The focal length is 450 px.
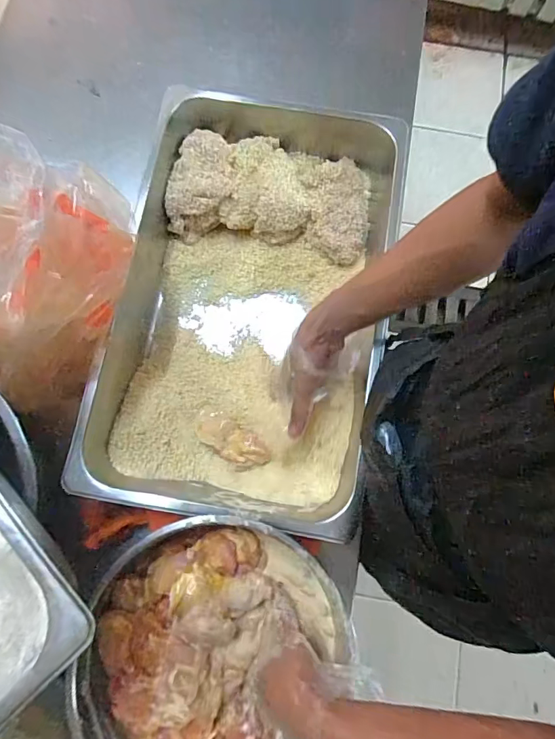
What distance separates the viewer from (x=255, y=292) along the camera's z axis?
0.63 meters

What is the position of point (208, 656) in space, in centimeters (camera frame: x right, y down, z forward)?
(-6.9, 28.7, 45.5)

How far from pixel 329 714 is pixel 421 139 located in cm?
170.9

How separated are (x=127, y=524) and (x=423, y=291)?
426 mm

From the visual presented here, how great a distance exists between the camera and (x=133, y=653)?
44.7 centimetres

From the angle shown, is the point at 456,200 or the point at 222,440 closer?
the point at 456,200

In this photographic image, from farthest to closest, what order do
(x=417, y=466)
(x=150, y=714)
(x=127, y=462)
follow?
(x=127, y=462) → (x=150, y=714) → (x=417, y=466)

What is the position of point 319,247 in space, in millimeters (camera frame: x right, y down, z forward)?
(58, -170, 614)

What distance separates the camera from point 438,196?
170.0cm

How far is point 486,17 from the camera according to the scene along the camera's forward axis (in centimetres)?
159.4

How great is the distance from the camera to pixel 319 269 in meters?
0.62

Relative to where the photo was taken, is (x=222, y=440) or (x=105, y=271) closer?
(x=105, y=271)

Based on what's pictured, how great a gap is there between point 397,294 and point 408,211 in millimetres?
1408

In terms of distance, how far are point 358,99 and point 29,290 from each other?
0.82m

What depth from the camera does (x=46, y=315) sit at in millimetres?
430

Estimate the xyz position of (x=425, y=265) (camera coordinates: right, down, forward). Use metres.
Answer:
(0.141, -0.100, 0.421)

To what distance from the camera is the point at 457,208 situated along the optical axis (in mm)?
404

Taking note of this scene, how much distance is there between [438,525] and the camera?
36.3cm

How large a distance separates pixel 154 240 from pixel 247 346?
0.20 metres

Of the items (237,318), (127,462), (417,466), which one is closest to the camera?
(417,466)

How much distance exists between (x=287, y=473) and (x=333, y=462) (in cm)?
5.8

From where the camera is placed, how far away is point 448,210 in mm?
410

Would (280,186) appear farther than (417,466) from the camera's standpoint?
Yes
